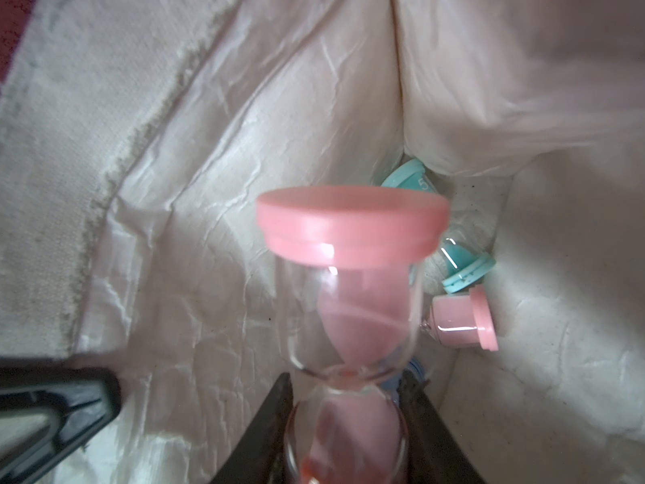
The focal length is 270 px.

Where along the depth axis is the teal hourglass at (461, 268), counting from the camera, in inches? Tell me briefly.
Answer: Maybe 8.2 inches.
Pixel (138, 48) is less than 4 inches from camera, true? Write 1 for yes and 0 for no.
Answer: 1
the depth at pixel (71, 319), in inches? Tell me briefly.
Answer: Roughly 3.6 inches.
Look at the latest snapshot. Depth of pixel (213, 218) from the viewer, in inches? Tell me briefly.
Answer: Approximately 4.5 inches.
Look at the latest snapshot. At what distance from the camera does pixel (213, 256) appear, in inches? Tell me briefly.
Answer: Maybe 4.9 inches.
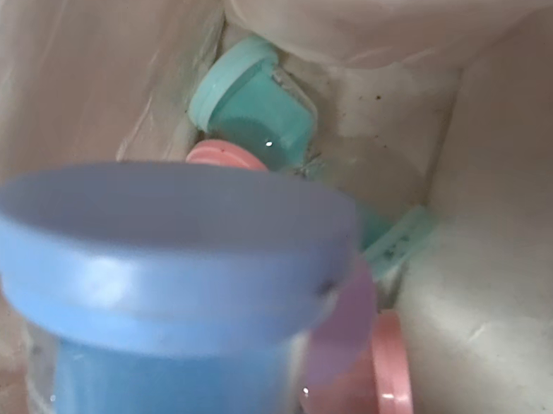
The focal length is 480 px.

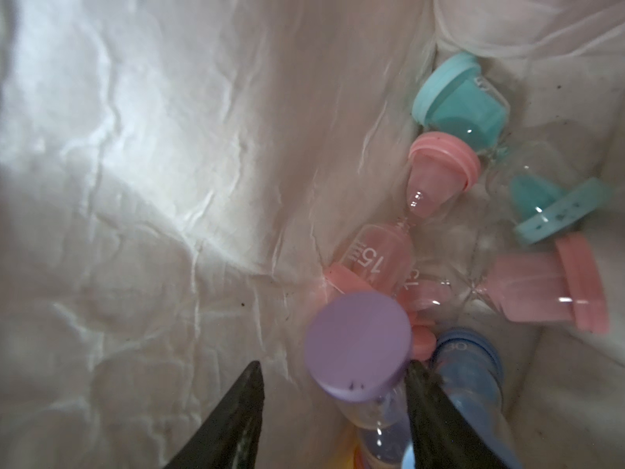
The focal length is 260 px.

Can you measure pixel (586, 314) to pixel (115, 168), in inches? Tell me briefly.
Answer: About 6.9 inches.
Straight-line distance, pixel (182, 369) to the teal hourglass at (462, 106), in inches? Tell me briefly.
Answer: 7.2 inches or so.
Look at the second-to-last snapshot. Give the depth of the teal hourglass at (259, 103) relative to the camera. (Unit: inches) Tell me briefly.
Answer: 7.9 inches.
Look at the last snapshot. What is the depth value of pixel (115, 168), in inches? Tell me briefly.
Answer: About 2.7 inches.
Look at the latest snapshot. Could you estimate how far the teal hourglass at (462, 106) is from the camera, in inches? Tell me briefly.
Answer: It's about 5.8 inches away.
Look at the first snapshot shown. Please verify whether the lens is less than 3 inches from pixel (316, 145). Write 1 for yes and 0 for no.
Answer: 0
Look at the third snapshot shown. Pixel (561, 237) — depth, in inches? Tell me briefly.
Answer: Close to 4.6 inches.
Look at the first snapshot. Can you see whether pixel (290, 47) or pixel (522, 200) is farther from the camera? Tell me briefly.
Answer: Pixel (522, 200) is the farther one.
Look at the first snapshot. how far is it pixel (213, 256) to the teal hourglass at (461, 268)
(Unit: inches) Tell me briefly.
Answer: Estimated: 7.1 inches.
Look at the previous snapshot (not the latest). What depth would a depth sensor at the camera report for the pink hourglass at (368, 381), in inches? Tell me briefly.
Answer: That's 7.0 inches.
